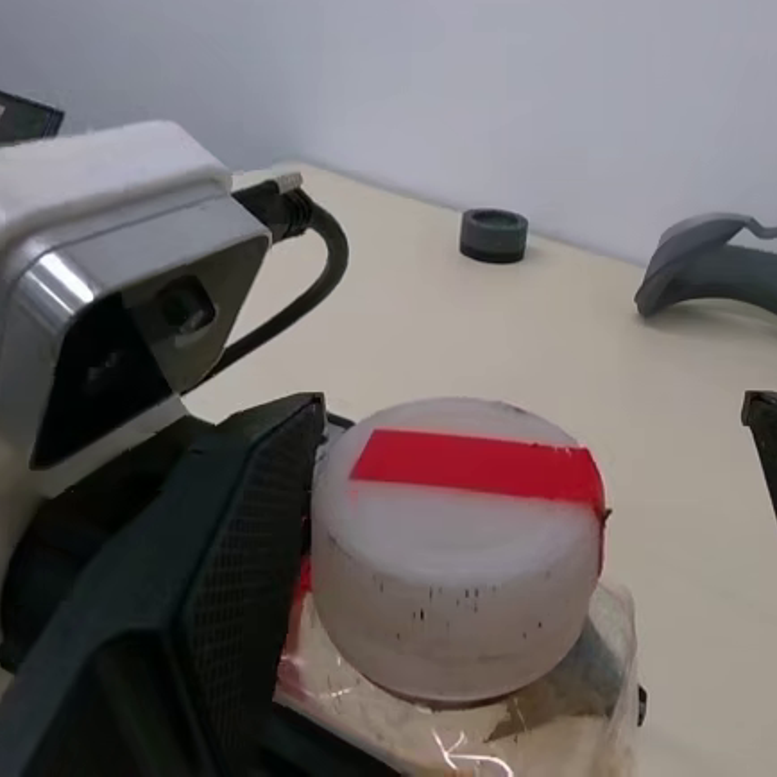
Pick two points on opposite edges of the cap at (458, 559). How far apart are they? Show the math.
True size ≈ 4.6 cm
Edges: (454, 706), (463, 398)
Apparent size = sqrt((463 - 454)^2 + (706 - 398)^2) = 308 px
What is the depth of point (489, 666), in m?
0.093
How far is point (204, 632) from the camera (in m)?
0.062
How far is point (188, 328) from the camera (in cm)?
12.1
